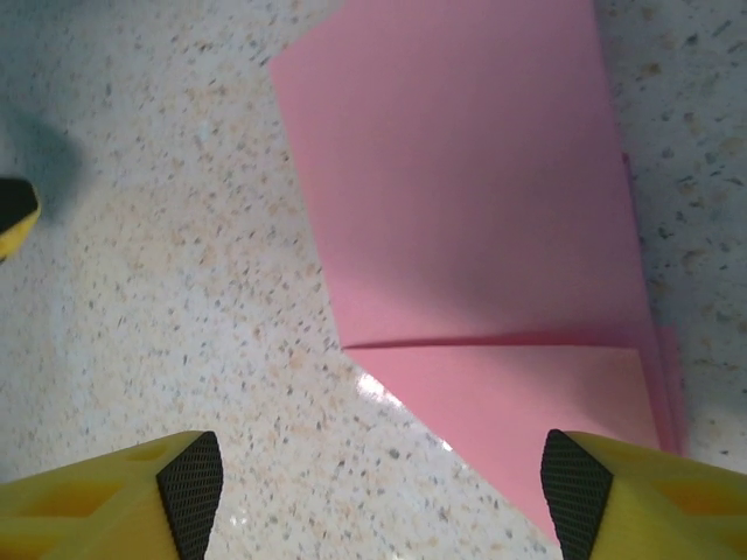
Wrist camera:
distance camera the pink paper at column 491, row 399
Answer: approx. 5.2 in
Relative to my fingertips, how far to the side is the pink paper at column 491, row 399?
Answer: right 1.3 in
